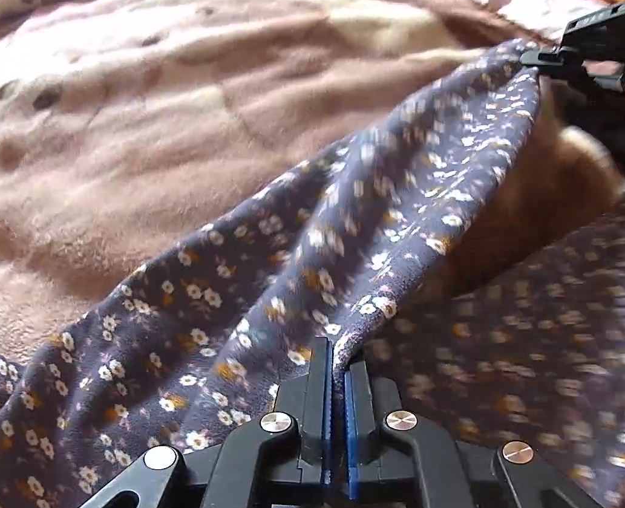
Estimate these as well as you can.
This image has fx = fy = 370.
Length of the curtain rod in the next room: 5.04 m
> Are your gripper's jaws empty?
No, they're holding fabric.
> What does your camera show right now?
A dark gripper at the bottom holds a dark floral fabric while another black gripper at the upper right pulls part of it up, with a fuzzy brownish-pink blanket behind.
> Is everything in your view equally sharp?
No, parts of the fabric are blurred, especially toward the right.
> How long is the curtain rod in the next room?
The curtain rod in the next room is 5.04 m long.
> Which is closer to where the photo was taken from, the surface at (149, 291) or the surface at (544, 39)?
the surface at (149, 291)
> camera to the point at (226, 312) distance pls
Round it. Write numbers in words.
seventeen centimetres
